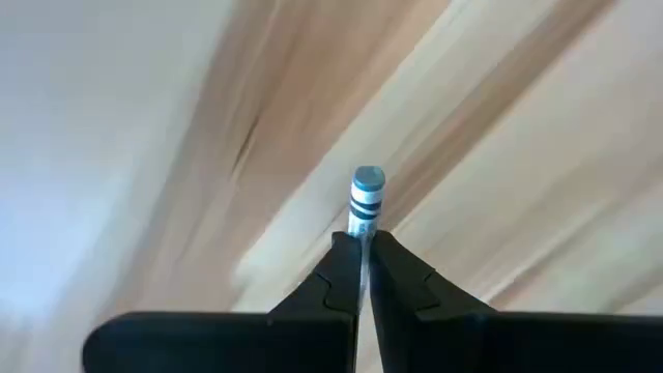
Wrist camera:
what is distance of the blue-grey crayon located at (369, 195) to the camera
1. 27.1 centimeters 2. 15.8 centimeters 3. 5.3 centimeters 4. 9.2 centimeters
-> 4. 9.2 centimeters
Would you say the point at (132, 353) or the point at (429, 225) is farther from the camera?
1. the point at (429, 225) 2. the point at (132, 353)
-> 1. the point at (429, 225)
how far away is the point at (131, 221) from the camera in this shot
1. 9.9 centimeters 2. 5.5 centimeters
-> 1. 9.9 centimeters
